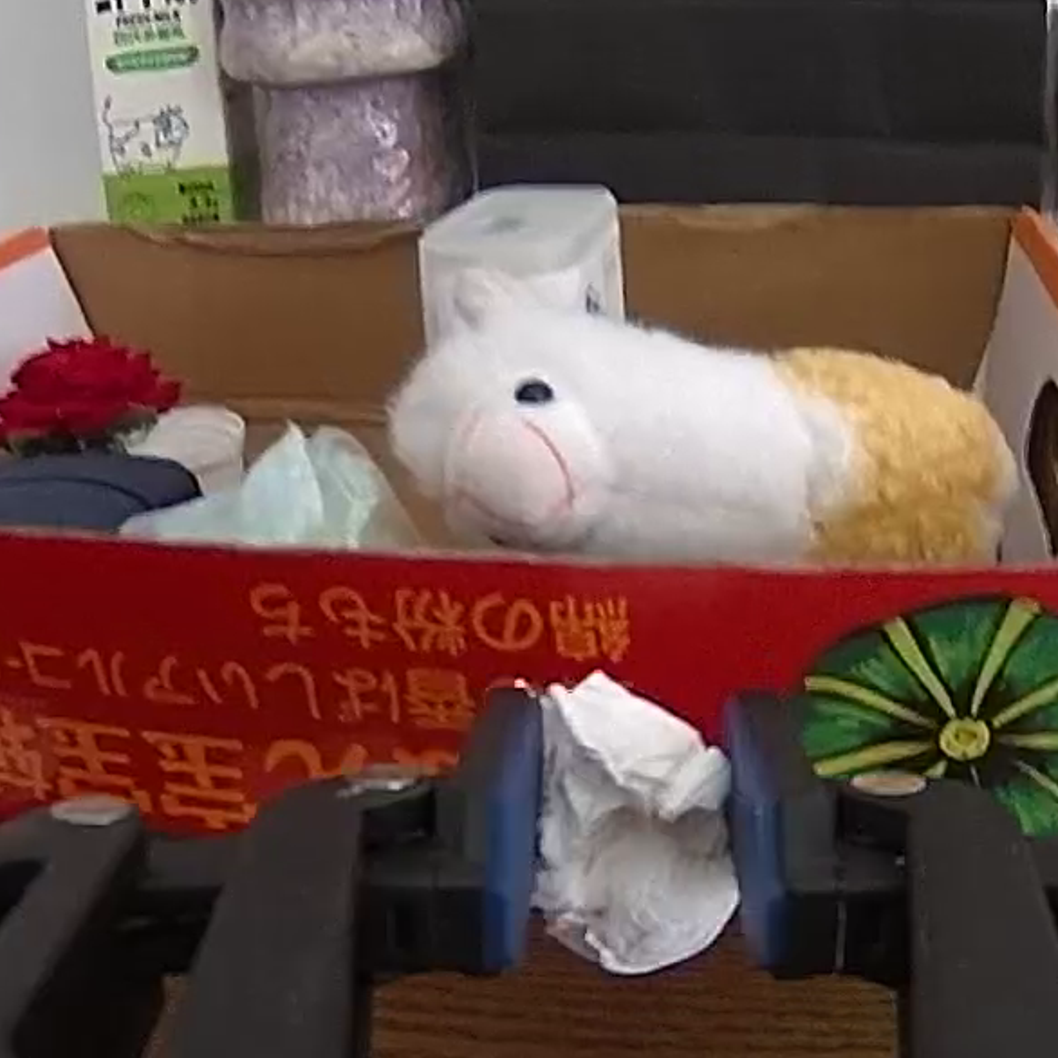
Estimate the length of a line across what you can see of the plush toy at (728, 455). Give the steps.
Actual span ≈ 12.0 cm
Edges: (391, 400), (1006, 502)
Span in pixels = √((1006 − 391)² + (502 − 400)²) = 623 px
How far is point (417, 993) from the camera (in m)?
0.202
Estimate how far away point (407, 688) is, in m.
0.203
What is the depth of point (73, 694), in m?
0.215
